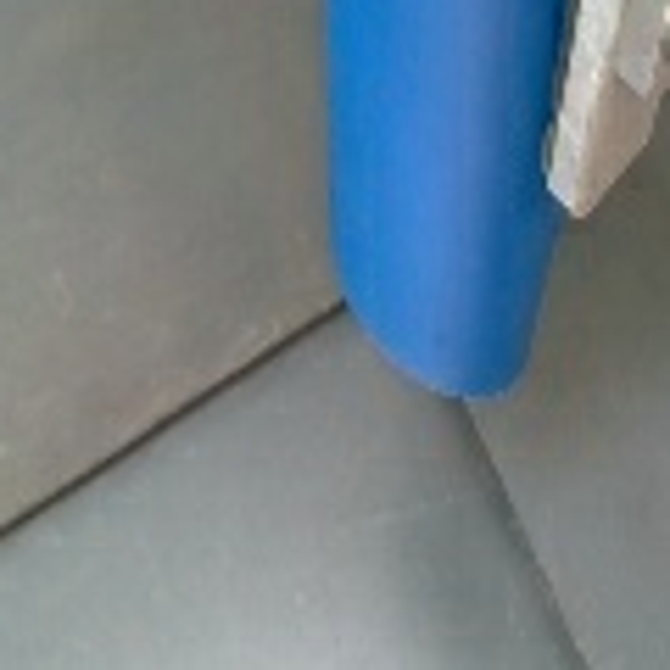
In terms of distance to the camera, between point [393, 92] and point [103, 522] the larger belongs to point [103, 522].
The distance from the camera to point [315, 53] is 29cm.
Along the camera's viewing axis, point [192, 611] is 29cm out.
